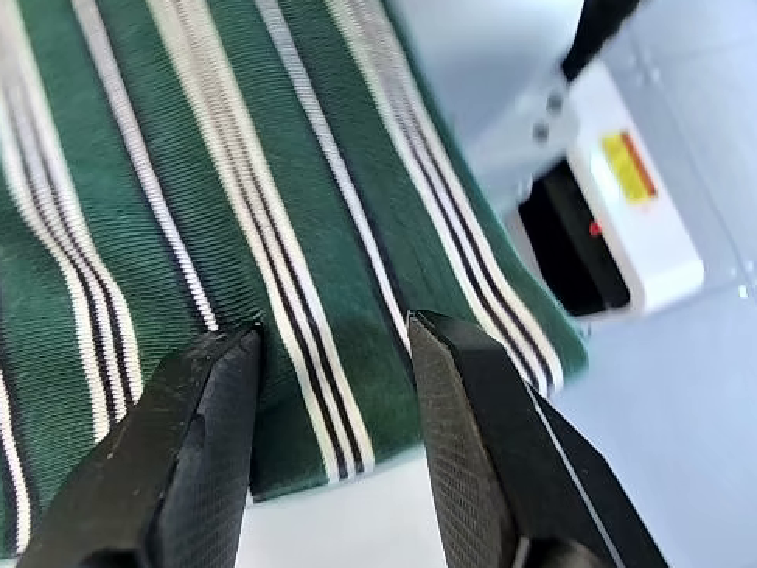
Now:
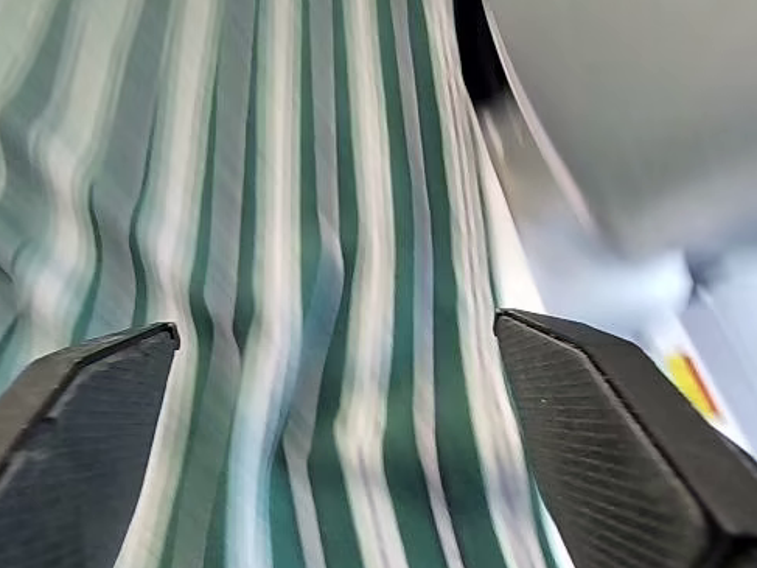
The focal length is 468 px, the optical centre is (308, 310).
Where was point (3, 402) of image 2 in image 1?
on the gripper
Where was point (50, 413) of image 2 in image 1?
on the gripper
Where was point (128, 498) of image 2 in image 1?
on the gripper
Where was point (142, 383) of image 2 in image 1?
on the gripper
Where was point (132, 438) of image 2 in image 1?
on the gripper
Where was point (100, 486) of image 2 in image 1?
on the gripper
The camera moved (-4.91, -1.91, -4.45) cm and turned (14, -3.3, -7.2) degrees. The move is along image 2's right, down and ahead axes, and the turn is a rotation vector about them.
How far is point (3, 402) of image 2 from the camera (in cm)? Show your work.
In image 1: it moves with the camera, so can't triangulate
Depth ≈ 6.4 cm
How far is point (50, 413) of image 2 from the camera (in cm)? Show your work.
In image 1: it moves with the camera, so can't triangulate
Depth ≈ 6.2 cm
